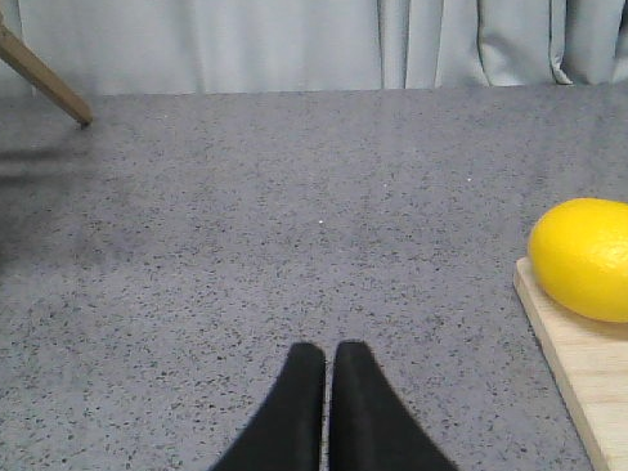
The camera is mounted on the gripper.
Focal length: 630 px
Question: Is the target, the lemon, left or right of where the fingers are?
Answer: right

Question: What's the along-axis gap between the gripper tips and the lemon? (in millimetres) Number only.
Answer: 203

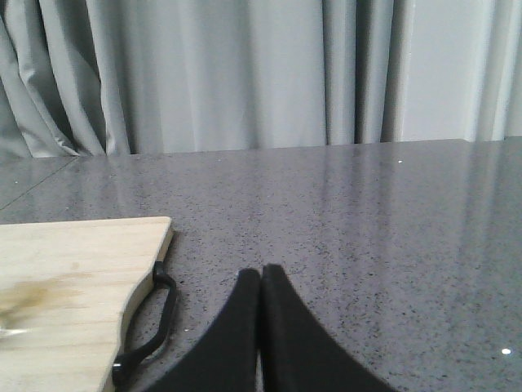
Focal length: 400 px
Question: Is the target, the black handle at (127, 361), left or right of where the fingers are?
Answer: left

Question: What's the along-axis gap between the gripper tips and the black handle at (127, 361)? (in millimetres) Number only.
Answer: 75

